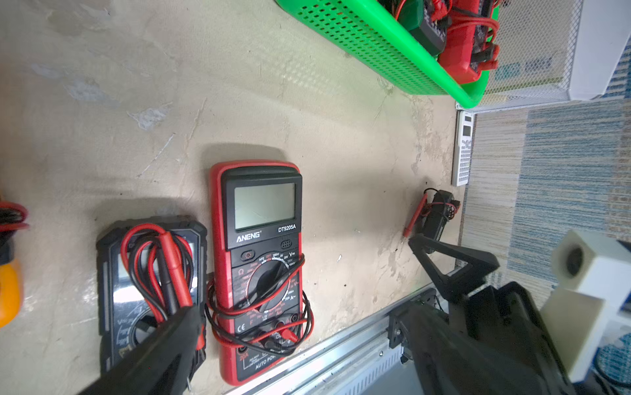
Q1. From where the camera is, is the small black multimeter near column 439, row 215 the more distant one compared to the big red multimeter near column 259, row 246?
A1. yes

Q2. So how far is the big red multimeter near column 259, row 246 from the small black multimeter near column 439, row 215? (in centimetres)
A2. around 36.9cm

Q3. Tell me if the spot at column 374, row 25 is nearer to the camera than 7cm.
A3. no

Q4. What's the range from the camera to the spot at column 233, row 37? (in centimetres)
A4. around 19.3cm

